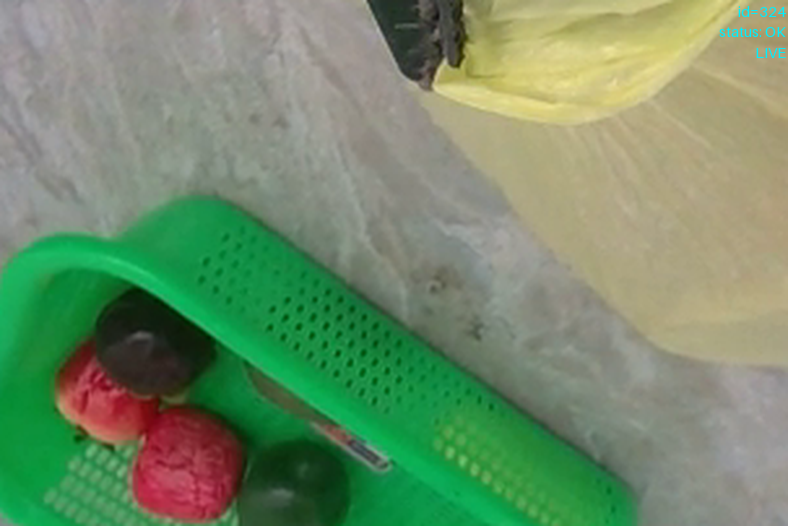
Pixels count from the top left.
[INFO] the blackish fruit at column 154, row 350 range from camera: 0.522 metres
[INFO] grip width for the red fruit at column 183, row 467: 0.059 metres
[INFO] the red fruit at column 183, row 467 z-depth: 0.584 metres
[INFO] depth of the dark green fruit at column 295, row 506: 0.585 metres
